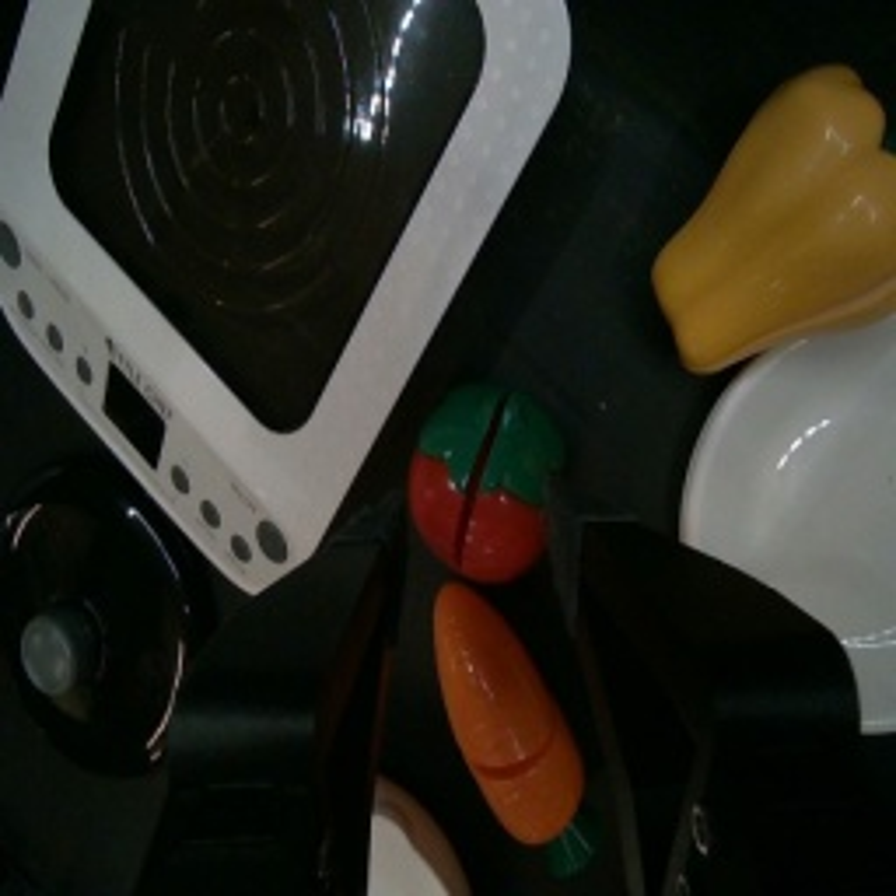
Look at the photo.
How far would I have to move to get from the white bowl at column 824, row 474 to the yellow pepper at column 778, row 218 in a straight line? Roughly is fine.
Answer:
around 3 in
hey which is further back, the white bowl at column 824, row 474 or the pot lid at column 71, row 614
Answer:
the pot lid
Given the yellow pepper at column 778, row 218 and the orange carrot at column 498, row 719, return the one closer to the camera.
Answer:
the yellow pepper
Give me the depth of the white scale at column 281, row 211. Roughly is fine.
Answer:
around 7 in
